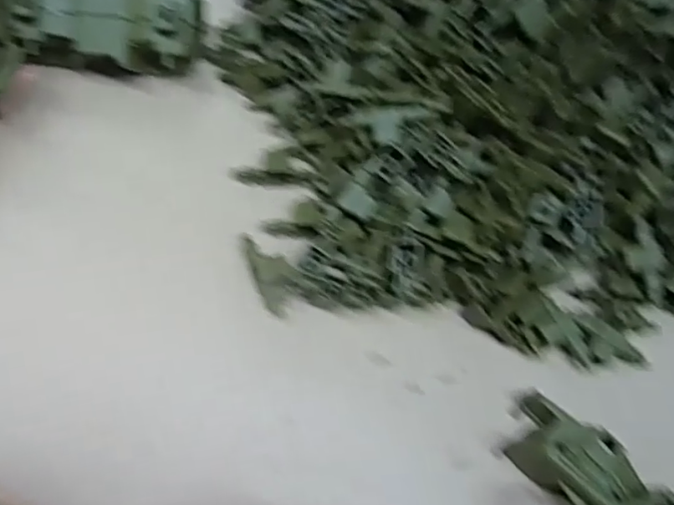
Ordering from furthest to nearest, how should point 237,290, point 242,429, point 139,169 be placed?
point 139,169 > point 237,290 > point 242,429

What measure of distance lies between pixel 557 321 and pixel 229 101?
31.8 centimetres

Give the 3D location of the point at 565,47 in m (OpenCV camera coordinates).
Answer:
(0.172, -0.158, 0.500)

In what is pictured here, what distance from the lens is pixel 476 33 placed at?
0.492m

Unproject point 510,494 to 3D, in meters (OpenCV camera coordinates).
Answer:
(0.114, 0.166, 0.399)

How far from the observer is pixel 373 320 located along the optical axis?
43.2 centimetres

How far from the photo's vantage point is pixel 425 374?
42.3 cm

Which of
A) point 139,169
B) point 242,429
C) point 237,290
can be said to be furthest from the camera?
point 139,169

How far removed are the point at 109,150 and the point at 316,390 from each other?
27.0 cm

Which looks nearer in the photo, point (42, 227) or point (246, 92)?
point (42, 227)

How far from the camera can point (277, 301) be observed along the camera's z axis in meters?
0.412

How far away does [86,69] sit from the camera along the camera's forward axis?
18.65 inches

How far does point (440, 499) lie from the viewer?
39.0 cm

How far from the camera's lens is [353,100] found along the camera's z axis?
45.7cm

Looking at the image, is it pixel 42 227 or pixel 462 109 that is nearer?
pixel 42 227

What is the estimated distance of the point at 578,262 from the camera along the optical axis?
1.492 feet

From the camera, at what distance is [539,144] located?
45.9 centimetres

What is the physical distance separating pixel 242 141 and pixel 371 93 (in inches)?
4.43

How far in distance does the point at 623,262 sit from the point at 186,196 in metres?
0.345

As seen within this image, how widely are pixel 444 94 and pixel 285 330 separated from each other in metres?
0.223

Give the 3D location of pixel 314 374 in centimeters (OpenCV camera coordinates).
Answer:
(-1.8, 8.8, 40.5)

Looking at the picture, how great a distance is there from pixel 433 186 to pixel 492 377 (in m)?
0.147

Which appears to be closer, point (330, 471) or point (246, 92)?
point (330, 471)
